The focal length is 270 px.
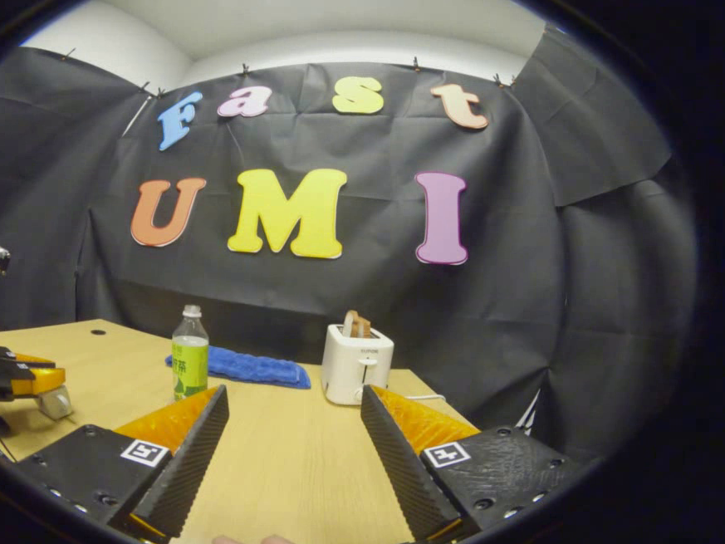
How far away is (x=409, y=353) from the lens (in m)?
0.729

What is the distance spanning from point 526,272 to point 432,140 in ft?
1.804

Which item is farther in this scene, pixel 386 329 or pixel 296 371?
pixel 386 329

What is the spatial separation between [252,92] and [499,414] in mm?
1671

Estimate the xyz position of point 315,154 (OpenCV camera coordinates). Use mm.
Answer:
(-133, -439, 786)

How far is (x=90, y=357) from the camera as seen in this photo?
34.7 centimetres

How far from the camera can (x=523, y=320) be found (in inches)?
26.57

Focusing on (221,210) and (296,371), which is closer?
(296,371)

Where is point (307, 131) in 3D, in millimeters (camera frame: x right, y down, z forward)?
(-164, -562, 804)

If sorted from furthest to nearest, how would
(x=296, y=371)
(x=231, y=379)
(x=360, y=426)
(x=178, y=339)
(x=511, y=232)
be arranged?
(x=511, y=232) > (x=296, y=371) > (x=231, y=379) > (x=360, y=426) > (x=178, y=339)

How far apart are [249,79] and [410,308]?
1318mm

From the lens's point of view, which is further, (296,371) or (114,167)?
(114,167)

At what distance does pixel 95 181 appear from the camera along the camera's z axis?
0.738 meters

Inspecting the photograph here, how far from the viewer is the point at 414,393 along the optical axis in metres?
0.576

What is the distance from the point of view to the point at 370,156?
780 mm

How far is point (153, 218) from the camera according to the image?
754mm

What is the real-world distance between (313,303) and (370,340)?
0.255 m

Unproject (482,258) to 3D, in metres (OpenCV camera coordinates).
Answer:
(0.349, -0.042, 0.709)

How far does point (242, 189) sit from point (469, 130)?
2.716ft

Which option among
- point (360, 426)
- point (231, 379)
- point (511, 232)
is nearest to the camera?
point (360, 426)

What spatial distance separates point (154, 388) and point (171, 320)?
1.411ft

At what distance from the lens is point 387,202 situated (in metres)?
0.747

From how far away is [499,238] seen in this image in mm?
708
